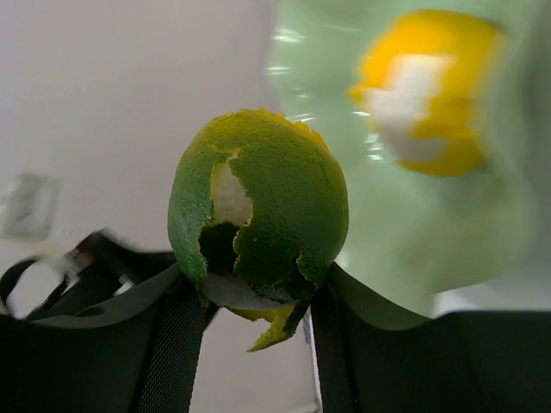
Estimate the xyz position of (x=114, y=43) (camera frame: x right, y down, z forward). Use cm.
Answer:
(-18.1, -18.9, 37.4)

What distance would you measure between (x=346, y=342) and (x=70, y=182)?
1.463ft

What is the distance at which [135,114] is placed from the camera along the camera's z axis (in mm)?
410

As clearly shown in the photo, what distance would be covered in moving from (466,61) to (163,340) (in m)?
0.135

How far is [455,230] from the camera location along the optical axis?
0.602 feet

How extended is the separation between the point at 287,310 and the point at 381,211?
0.492 feet

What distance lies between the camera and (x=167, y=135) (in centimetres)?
43.0

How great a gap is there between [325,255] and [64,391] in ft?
0.212

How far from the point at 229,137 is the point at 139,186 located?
1.310ft

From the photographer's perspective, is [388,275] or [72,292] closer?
[388,275]

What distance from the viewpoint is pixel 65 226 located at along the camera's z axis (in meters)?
0.438

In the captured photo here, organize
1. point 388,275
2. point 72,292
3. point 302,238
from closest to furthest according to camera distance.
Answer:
point 302,238, point 388,275, point 72,292

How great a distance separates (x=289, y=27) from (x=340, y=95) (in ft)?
0.193

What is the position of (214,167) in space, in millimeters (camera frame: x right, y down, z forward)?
(-15, -11, 82)

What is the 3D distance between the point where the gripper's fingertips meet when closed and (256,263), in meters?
0.063

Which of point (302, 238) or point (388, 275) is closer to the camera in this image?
point (302, 238)

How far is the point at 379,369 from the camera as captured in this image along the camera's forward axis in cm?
5.4

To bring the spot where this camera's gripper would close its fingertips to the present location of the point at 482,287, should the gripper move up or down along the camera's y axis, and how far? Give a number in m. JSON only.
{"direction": "down", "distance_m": 0.025}

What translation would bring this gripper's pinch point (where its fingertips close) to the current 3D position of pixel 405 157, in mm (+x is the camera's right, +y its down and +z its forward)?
(65, -41, 2)

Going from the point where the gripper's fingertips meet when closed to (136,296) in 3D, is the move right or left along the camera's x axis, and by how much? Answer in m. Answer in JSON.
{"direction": "left", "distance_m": 0.030}

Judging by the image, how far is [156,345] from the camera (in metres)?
0.077

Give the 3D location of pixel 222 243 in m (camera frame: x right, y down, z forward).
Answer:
(-0.013, 0.008, 0.085)

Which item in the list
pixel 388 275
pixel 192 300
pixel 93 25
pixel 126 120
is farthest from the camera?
pixel 126 120

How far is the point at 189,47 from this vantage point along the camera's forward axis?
0.397 metres

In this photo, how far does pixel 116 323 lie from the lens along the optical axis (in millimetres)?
63

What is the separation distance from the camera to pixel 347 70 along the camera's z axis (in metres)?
0.234

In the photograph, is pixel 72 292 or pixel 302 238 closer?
pixel 302 238
